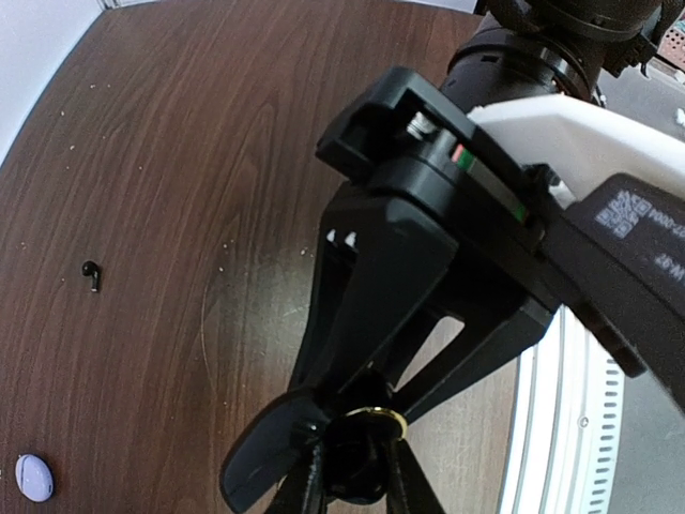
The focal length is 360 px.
Length of the straight line joining the point at <247, 448> and the point at <553, 457>? [cm] Answer: The distance is about 30.0 cm.
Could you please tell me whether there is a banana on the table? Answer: No, there isn't
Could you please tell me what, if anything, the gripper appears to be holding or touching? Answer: Apparently something dark with a gold-coloured rim
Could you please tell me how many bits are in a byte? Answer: Eight bits
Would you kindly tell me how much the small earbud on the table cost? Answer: I can't tell from the photo
